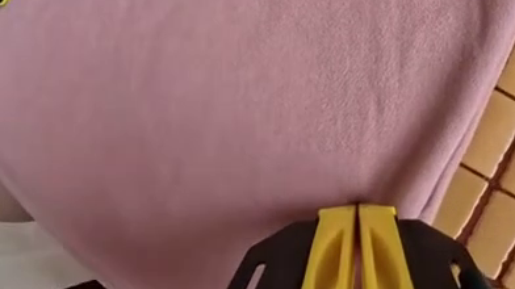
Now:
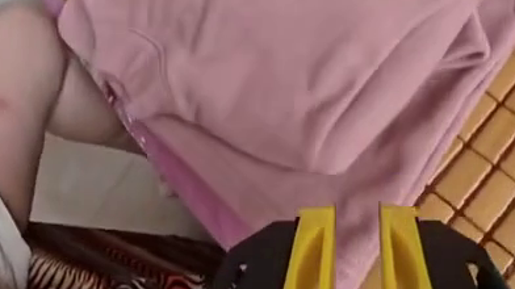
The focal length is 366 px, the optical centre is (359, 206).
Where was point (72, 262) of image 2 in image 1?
out of view
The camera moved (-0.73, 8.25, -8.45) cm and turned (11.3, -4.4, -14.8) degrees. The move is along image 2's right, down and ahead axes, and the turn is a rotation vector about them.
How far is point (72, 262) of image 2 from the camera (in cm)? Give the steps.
In image 1: out of view, so can't triangulate
Depth by eye ≈ 38.2 cm
